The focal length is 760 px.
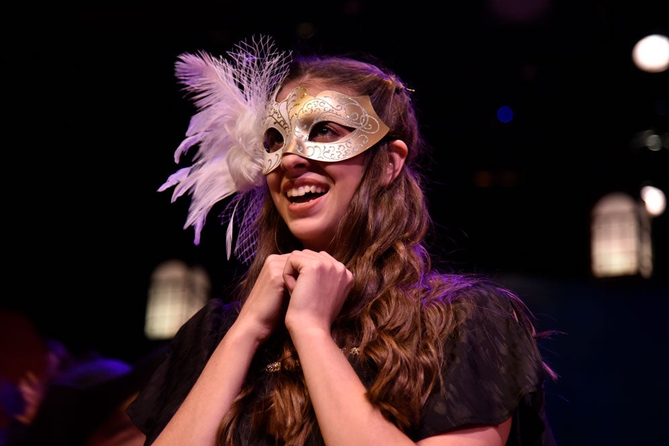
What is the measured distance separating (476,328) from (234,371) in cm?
47

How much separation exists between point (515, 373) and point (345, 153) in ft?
2.00

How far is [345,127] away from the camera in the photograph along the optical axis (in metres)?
1.75

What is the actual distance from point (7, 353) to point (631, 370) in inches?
240

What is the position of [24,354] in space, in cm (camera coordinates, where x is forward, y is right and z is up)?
(358, -148, -62)

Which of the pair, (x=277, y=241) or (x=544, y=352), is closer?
(x=277, y=241)

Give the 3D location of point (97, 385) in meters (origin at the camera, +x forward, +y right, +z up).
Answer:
(2.91, -0.91, -0.62)

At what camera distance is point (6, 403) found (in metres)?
3.01

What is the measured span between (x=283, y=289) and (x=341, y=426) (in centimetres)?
35

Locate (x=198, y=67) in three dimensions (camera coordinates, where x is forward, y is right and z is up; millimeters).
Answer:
(2040, -370, 424)

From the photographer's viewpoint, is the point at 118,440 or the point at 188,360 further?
the point at 118,440

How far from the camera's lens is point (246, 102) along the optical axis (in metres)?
1.94

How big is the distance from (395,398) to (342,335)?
10.5 inches

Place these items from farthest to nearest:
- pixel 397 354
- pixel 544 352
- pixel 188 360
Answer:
pixel 544 352, pixel 188 360, pixel 397 354

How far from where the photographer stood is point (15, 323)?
3.78 metres

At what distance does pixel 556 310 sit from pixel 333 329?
661 centimetres

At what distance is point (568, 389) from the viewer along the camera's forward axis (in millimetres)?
7447

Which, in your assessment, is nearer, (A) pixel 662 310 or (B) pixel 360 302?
(B) pixel 360 302

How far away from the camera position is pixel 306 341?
136 centimetres

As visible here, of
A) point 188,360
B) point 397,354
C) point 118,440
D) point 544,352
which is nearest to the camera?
point 397,354

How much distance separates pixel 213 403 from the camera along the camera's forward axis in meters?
1.40

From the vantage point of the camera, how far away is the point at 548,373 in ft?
4.90

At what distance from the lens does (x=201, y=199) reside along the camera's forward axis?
198 cm
